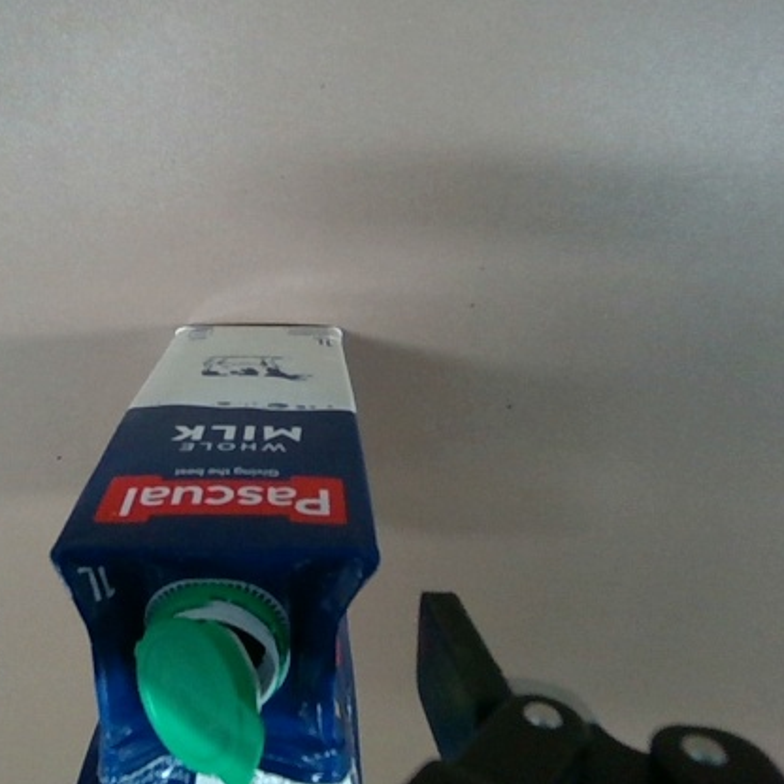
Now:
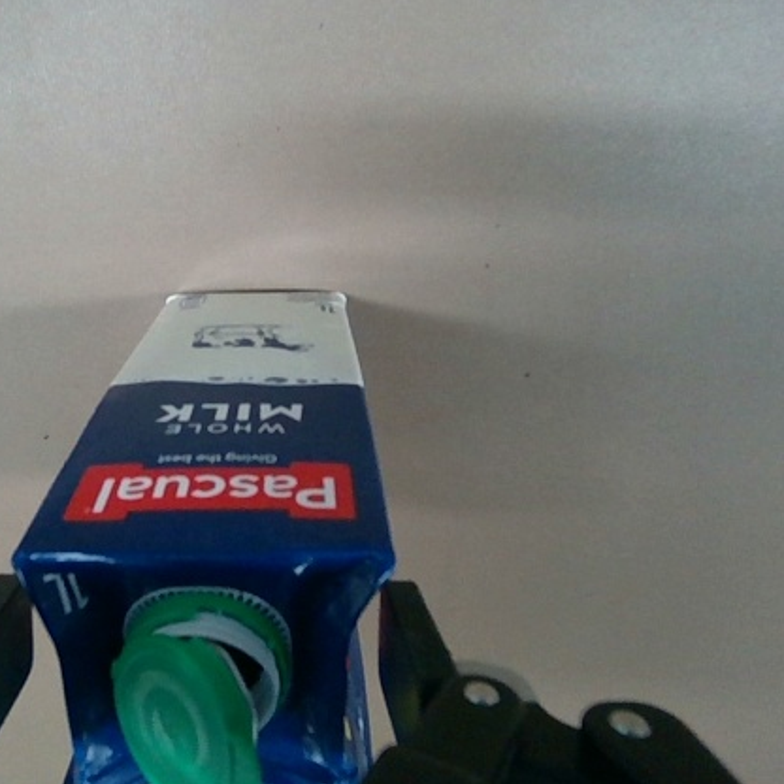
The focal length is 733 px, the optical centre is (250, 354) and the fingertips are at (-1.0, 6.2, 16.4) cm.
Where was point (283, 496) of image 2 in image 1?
[284, 504]
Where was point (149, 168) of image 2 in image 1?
[163, 210]
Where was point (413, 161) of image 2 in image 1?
[406, 207]
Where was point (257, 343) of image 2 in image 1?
[260, 373]
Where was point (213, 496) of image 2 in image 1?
[224, 504]
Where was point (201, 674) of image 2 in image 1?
[215, 653]
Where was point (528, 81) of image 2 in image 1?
[510, 139]
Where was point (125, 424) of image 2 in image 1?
[144, 442]
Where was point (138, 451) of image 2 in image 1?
[157, 465]
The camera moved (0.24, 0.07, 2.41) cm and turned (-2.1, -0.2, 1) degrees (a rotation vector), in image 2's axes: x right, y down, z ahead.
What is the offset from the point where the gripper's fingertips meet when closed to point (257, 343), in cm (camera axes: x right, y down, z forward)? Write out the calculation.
Match in image 1: (260, 373)
Lens distortion: small
Without the rotation = (260, 373) rotated by (2.1, 0.2, -1) degrees = (263, 346)
Disparity in x = 263 - 257 = 6 px, too small to triangulate
Depth ≈ 24.0 cm
Right of the camera = (x - centre x) × depth / focal length = (257 - 250) × 24.0 / 733 = 0.2 cm
Down from the camera = (y - centre y) × depth / focal length = (343 - 354) × 24.0 / 733 = -0.4 cm
Offset = (right, down, depth) - fingertips = (0.2, -0.4, 24.0) - (-1.0, 6.2, 16.4) = (1.2, -6.6, 7.6) cm
If I closed now, would that point be between the fingertips? no
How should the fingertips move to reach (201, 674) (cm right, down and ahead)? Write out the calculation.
Match in image 1: (215, 653)
Lens distortion: small
Without the rotation = (215, 653) rotated by (2.1, 0.2, -1) degrees = (223, 623)
Disparity in y = 623 - 674 = -51 px
Pixels from centre = 623 - 354 = 269 px
Depth = (focal length × move down - pixels from centre × move ahead) / disparity = (733 × 0.07 - 269 × 2.41) / (-51) = (51.31 - 648.29) / (-51) = -596.98 / (-51) = 11.7 cm
Right of the camera = (x - centre x) × depth / focal length = (201 - 250) × 11.7 / 733 = -0.8 cm
Down from the camera = (y - centre y) × depth / focal length = (674 - 354) × 11.7 / 733 = 5.1 cm
Offset = (right, down, depth) - fingertips = (-0.8, 5.1, 11.7) - (-1.0, 6.2, 16.4) = (0.2, -1.1, -4.7) cm
If I closed now, would that point be between the fingertips? maybe
